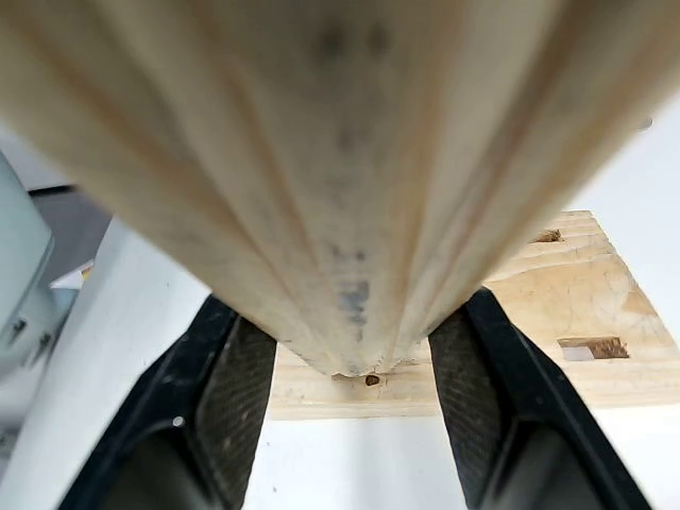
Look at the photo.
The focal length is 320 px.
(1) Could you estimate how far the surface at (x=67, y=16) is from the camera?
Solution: I'd estimate 1.4 in.
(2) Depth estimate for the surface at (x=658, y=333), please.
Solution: 8.0 in from the camera.
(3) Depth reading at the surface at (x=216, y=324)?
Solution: The camera is 2.5 in from the surface at (x=216, y=324).
